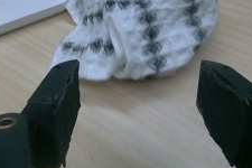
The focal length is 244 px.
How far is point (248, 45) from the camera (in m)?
0.20
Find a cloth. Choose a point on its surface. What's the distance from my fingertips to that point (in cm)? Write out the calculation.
Where the fingertips would meet: at (136, 75), depth ≈ 11.2 cm
Cloth: at (143, 6), depth ≈ 16.4 cm
Ahead = object depth − fingertip depth = 16.4 − 11.2 = 5.2 cm
Right of the fingertips ≈ 0.9 cm
Down from the fingertips ≈ -4.4 cm
Total distance = √(ahead² + right² + down²) = √(5.2² + 0.9² + (-4.4)²) = 6.9 cm
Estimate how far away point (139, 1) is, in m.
0.17
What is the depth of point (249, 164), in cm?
7.1
